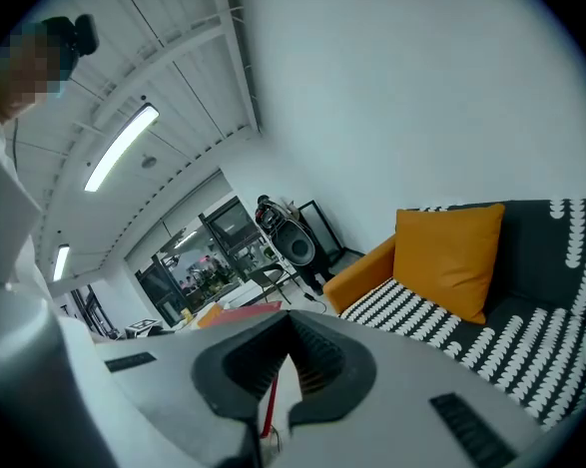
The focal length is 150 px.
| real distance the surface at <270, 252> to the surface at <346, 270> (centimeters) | 213.5 |
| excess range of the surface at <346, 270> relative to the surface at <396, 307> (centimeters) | 28.0 |
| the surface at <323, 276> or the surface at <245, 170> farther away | surface at <245, 170> |
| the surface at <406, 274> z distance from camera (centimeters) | 59.9 |
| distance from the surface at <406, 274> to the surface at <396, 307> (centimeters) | 16.1 |
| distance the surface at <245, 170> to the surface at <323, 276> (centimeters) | 211.3 |
